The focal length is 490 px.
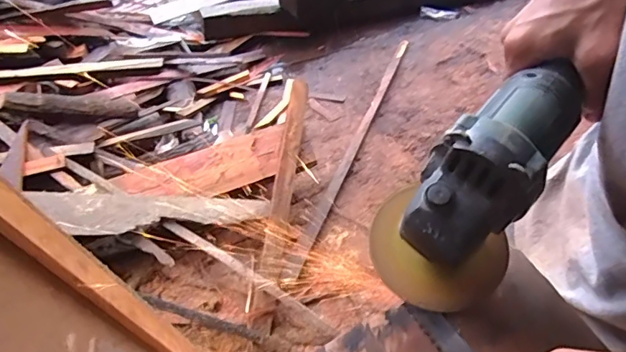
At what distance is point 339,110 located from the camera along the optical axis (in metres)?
1.850

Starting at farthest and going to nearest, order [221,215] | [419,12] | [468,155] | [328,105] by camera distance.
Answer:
[419,12]
[328,105]
[221,215]
[468,155]

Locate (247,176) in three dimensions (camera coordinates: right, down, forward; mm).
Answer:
(-194, 1, 1442)

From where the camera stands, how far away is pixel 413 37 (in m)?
2.215

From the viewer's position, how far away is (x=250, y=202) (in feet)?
4.540

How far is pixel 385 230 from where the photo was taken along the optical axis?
38.0 cm

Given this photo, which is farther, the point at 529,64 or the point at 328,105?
the point at 328,105

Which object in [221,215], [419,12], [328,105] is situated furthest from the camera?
[419,12]

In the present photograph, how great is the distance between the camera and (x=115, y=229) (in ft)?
4.267

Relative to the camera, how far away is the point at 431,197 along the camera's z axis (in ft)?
1.039

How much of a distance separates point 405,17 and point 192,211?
1547 millimetres

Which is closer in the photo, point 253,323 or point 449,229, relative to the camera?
point 449,229

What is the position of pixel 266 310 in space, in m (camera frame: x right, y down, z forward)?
(-0.119, 0.346, 1.255)

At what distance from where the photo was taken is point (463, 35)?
86.30 inches

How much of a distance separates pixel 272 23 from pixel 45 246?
1.761 meters

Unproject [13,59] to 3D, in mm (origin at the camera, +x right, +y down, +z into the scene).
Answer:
(-1030, -399, 1681)

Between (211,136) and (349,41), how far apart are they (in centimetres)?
88.0

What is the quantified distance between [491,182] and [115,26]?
2128mm

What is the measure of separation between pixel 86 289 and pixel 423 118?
4.433 ft

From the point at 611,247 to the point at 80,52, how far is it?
76.77 inches

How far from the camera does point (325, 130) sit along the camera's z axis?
69.93 inches

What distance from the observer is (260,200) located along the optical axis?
1393 mm

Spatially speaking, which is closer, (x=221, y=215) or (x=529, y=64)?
(x=529, y=64)
